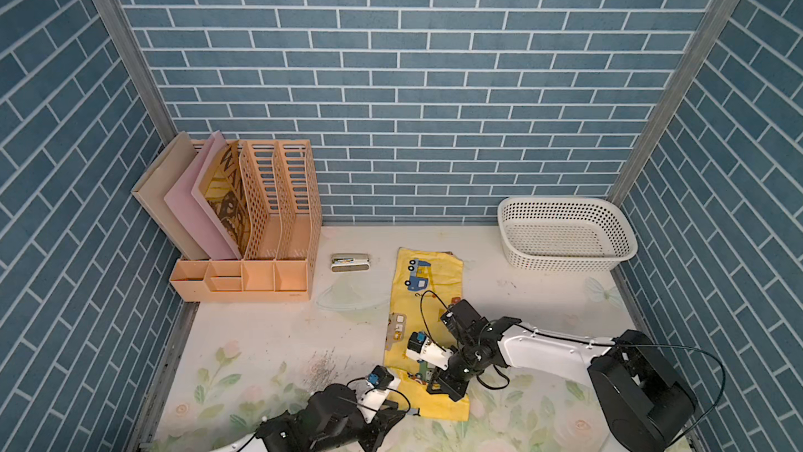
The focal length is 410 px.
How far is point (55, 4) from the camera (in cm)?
69.1
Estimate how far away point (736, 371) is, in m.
0.788
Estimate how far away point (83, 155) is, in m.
0.745
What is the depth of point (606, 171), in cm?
113.5
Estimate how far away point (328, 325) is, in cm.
101.7
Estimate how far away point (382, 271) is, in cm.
112.1
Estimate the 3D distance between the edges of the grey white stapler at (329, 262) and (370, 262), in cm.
11.3
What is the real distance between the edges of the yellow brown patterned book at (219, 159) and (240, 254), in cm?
23.6
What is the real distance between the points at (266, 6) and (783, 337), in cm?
111.9
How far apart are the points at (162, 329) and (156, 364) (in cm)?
8.5
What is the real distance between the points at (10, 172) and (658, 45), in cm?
121.3
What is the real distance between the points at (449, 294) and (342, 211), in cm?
42.6
